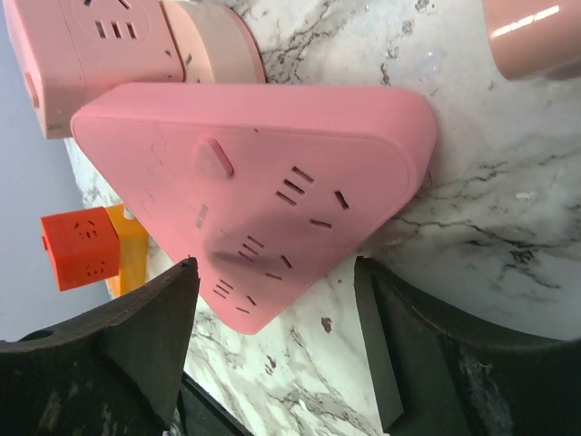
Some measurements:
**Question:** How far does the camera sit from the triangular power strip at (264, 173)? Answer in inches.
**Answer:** 4.4 inches

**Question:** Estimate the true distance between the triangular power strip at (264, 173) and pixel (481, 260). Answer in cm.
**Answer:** 7.5 centimetres

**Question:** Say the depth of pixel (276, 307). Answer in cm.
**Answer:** 15.9 centimetres

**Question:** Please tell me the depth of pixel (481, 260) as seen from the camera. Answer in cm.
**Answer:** 11.3 centimetres

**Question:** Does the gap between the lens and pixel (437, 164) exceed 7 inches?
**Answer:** No

